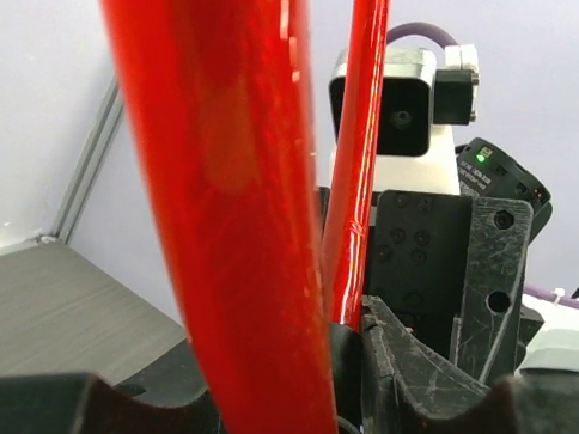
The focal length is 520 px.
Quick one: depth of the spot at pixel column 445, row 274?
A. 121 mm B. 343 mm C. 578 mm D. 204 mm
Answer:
D
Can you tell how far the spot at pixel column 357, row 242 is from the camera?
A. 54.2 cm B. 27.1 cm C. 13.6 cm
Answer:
C
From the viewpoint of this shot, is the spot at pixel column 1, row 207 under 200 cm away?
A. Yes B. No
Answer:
A
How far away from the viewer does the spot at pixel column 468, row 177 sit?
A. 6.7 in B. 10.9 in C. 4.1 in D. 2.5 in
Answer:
B
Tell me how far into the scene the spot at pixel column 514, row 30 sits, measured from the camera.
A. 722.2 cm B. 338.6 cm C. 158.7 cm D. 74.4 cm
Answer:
D
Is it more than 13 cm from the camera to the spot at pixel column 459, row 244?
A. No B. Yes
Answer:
B
